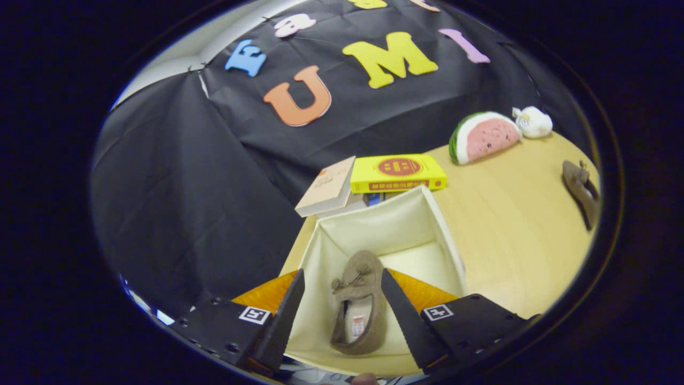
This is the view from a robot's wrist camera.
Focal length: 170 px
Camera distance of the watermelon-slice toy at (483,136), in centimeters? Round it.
The watermelon-slice toy at (483,136) sits about 38 cm away.
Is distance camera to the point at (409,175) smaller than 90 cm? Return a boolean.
True
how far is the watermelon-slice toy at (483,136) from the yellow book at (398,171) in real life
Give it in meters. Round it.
Roughly 0.33 m in a straight line.
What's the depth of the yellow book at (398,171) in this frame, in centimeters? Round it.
About 47 cm from the camera.
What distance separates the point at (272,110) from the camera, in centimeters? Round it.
Looks like 73 cm.
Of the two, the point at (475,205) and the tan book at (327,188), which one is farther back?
The tan book at (327,188) is more distant.
